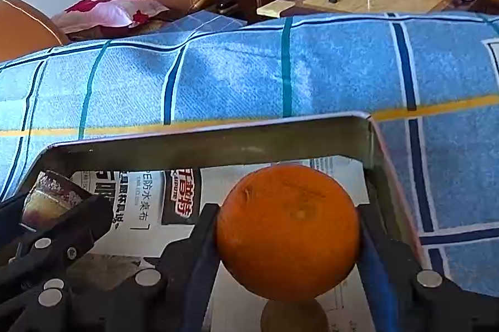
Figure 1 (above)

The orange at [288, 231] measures 0.043 m across.
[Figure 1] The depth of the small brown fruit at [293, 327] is 0.112 m.
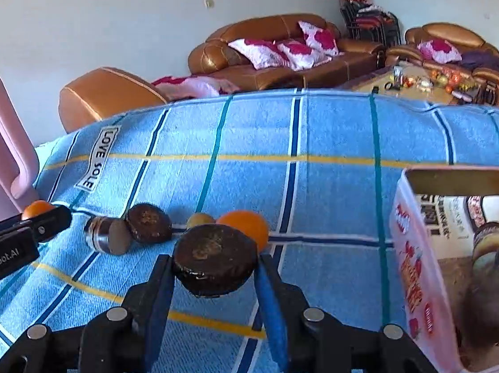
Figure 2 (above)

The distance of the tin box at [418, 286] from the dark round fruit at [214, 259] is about 0.115 m.
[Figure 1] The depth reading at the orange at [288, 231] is 0.091 m.
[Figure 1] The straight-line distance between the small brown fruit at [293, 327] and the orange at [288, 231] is 0.052 m.
